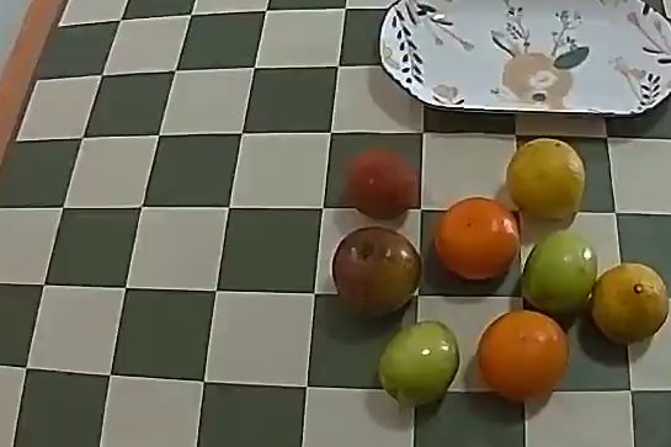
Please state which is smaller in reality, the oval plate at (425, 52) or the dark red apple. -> The dark red apple.
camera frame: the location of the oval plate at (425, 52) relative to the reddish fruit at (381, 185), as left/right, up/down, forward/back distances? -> 0.033 m right, then 0.130 m up, then 0.107 m forward.
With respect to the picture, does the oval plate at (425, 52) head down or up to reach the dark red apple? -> Down.
